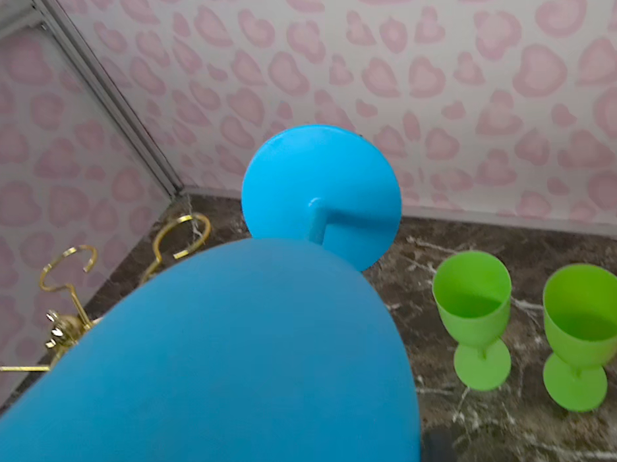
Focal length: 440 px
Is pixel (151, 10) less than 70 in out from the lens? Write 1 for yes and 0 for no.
1

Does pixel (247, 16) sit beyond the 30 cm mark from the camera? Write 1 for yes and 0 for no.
1

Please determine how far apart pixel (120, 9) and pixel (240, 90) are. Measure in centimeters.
21.3 cm

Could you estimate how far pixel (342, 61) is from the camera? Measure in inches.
25.8 in

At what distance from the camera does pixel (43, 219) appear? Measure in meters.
0.915 m

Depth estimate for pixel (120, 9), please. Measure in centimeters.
79.0 cm

